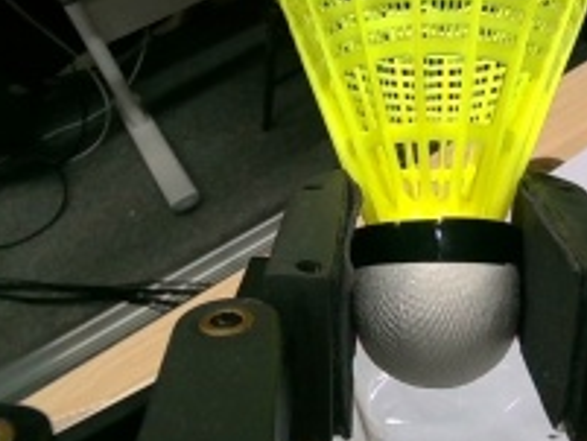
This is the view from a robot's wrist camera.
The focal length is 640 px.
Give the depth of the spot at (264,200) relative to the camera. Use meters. 1.48 m
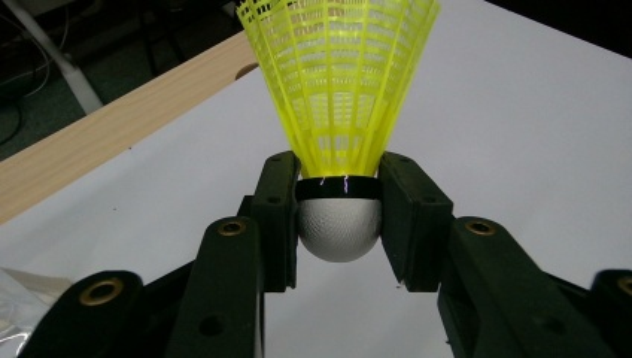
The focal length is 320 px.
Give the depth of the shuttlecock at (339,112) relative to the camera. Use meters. 0.08 m
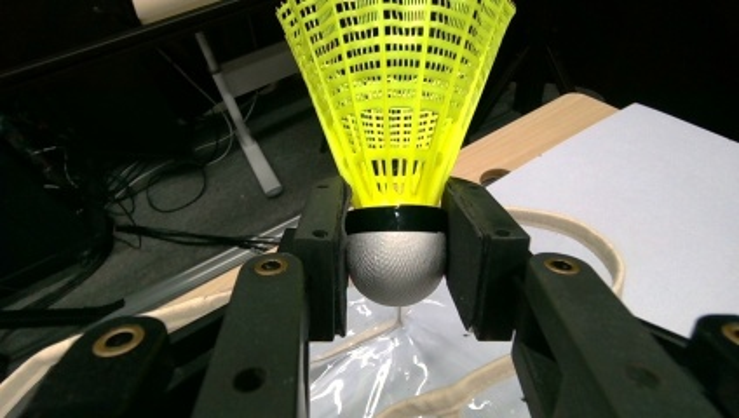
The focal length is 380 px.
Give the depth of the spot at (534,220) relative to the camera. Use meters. 0.20 m
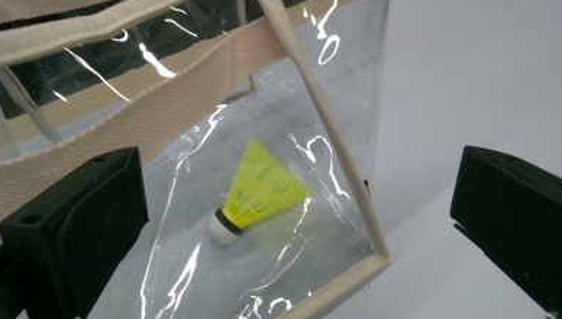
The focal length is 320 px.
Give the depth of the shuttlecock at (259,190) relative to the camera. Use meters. 0.24 m
